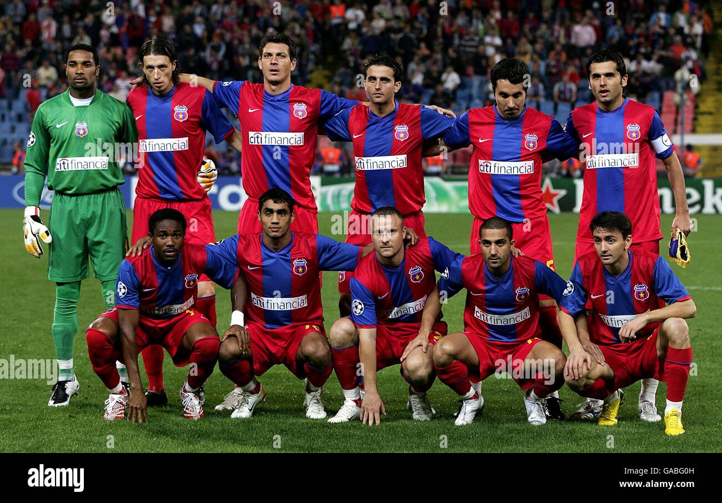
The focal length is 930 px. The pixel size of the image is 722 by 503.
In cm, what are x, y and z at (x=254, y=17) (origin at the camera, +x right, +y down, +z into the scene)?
(-287, -631, 2505)

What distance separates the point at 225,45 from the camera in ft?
77.5

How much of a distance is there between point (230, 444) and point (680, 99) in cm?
1934

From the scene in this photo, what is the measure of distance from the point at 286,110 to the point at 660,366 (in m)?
2.89

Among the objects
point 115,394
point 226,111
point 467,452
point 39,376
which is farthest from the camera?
point 226,111

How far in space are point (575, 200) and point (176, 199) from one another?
14352 mm

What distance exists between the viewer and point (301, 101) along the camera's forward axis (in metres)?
6.27

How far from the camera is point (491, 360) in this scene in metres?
5.50

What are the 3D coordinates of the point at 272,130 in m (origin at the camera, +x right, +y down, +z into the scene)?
(-0.59, -0.81, 6.23)

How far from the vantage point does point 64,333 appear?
604cm

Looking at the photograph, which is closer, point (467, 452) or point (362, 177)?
point (467, 452)

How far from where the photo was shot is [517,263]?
217 inches

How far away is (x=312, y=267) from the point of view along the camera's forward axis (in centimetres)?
578

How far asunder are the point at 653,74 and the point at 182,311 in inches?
765

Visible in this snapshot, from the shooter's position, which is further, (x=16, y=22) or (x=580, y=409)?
(x=16, y=22)

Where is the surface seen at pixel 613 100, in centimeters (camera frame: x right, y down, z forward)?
(160, -96, 589)

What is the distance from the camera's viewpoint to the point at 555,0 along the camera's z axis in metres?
25.2

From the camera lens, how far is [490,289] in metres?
5.51

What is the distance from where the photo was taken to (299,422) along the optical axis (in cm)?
541

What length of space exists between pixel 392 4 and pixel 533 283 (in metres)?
20.8

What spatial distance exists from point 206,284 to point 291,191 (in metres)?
0.85

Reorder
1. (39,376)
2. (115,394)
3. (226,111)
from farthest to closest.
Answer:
(226,111) > (39,376) > (115,394)

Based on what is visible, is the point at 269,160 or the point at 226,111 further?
the point at 226,111
